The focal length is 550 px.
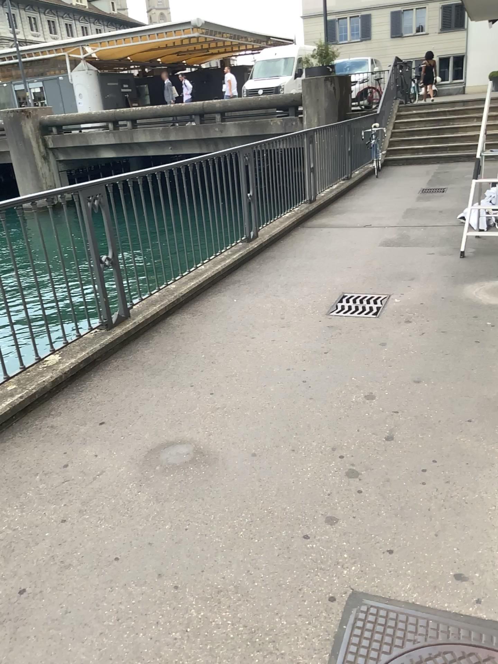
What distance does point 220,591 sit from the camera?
1.87 metres

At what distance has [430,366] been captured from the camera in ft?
10.7

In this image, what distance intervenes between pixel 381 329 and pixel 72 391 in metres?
2.10

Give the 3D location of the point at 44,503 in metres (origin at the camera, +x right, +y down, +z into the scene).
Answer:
(-0.88, 0.77, 2.39)

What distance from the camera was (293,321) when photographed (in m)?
4.17

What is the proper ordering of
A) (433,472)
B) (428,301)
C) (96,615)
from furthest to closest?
(428,301)
(433,472)
(96,615)

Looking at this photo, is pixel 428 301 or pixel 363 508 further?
pixel 428 301

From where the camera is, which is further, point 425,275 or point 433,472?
point 425,275

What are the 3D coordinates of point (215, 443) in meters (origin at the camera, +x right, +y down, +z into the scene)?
(-0.16, 0.58, 2.71)

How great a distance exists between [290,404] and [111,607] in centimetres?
144

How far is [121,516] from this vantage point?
2264 mm

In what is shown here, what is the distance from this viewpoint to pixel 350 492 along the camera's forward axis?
2283 mm

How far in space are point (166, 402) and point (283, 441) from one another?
0.79m

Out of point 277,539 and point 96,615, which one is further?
point 277,539

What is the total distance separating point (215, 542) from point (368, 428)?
1.01m

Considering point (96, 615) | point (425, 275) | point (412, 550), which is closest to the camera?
point (96, 615)

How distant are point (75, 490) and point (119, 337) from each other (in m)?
1.77

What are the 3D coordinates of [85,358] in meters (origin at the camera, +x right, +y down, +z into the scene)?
(-1.10, 0.23, 3.75)

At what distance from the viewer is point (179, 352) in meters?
3.79

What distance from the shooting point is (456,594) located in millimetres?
1781

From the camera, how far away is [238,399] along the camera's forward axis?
3.10 m

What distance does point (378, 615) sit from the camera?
5.69 feet

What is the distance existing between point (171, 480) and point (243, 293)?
8.65 ft
